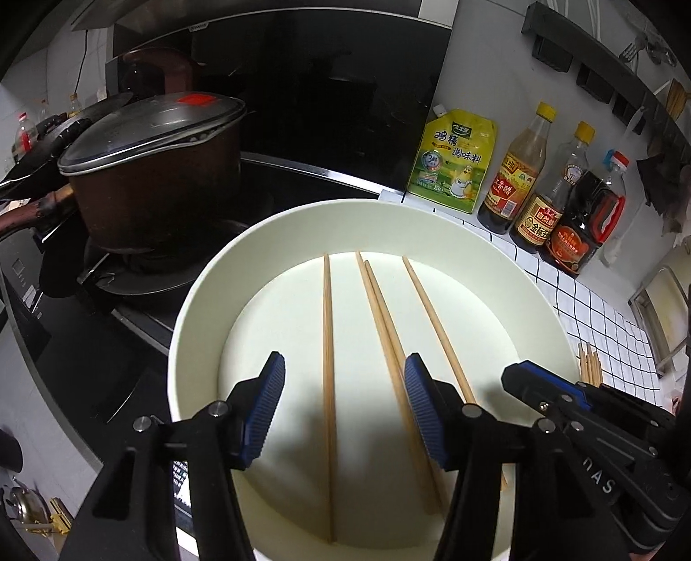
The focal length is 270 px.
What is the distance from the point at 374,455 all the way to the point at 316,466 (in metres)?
0.04

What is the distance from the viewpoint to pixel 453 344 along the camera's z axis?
21.8cm

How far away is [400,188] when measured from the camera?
0.42 meters

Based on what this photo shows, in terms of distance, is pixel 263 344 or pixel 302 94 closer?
pixel 263 344

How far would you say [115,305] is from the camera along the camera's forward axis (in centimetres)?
20.0

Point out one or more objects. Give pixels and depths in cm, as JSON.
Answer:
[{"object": "lidded brown pot", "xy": [152, 180], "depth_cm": 14.5}, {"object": "cream plate", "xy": [205, 311], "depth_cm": 15.6}]

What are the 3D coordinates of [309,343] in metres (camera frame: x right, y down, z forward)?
(-0.027, 0.047, 0.198)

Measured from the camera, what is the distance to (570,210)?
13.03 inches

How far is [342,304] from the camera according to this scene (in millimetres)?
227

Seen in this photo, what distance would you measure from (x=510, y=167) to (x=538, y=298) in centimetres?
24.9

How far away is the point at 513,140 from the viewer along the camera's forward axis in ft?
1.16

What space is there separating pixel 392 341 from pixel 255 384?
13.7 cm

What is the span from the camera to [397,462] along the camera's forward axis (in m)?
0.15

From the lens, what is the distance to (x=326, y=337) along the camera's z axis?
201mm

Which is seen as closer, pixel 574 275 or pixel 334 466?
pixel 334 466

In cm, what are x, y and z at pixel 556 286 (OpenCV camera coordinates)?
(33.2, 0.7, 33.0)

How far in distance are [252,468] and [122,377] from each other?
14.8 cm

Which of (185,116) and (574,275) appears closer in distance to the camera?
(185,116)
